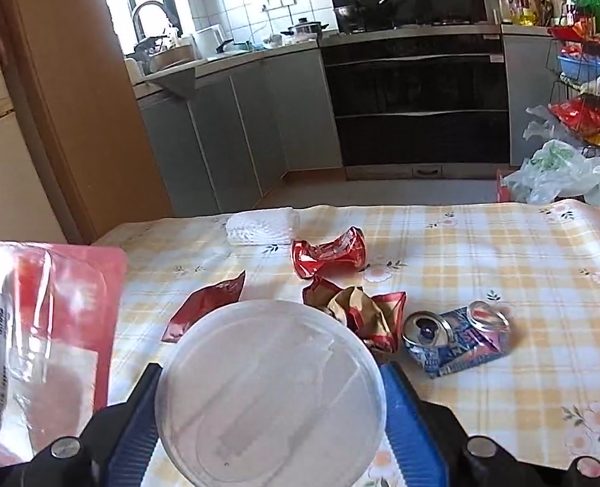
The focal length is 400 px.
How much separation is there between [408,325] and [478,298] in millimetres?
121

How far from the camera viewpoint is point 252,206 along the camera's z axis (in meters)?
1.85

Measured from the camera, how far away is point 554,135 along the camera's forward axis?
1.19m

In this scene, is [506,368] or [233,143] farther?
[233,143]

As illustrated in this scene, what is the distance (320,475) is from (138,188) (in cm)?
106.9

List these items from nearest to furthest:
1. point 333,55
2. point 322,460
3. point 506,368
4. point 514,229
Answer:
1. point 322,460
2. point 506,368
3. point 514,229
4. point 333,55

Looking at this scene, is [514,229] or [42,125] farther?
[42,125]

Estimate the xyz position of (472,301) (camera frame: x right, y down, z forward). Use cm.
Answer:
(20.5, 6.6, 43.7)

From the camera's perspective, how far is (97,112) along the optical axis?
0.88 m

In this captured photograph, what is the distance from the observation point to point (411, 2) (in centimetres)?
187.4

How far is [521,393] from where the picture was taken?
310mm

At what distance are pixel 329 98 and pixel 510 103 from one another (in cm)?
91.1

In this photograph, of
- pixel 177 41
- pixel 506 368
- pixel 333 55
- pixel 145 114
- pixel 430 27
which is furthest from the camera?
pixel 177 41

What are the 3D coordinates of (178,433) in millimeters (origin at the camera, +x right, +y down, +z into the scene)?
(-33, 53, 97)

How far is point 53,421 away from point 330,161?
2.09m

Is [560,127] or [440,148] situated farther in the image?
[440,148]

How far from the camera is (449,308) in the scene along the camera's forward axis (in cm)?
43.6

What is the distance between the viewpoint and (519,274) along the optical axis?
45.8cm

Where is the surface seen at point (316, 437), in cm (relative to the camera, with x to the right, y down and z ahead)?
(0.5, 5.3, 9.9)

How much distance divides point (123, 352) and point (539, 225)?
2.105ft

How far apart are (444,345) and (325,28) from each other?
92.27 inches

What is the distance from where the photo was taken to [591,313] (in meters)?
0.37

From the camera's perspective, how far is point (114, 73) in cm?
91.9
